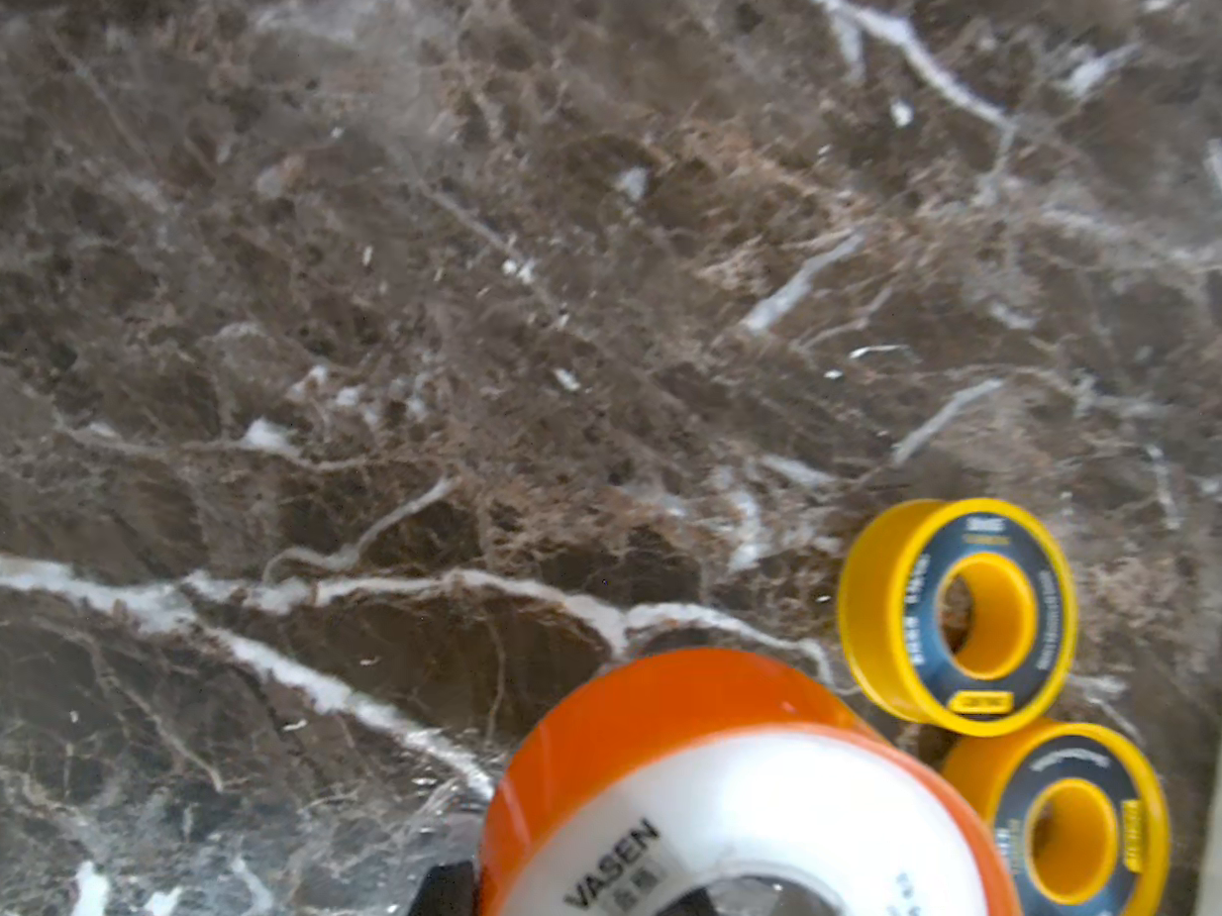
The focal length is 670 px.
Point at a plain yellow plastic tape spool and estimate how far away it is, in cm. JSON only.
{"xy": [984, 684], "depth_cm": 16.3}
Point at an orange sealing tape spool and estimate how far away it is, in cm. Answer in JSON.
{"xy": [700, 771], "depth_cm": 7.8}
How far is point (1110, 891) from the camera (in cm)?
17.1
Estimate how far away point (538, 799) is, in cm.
8.1
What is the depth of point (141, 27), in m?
0.145
